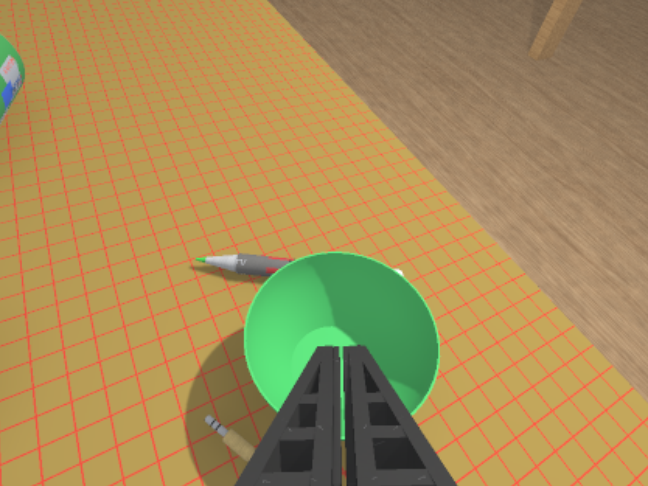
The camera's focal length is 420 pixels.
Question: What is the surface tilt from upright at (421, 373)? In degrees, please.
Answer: 22

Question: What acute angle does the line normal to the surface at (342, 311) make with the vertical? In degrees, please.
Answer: 52

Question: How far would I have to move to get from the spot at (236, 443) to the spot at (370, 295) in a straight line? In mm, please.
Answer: 104

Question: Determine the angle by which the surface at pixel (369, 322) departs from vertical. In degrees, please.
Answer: 38

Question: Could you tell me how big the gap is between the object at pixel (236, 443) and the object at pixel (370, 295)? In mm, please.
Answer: 25

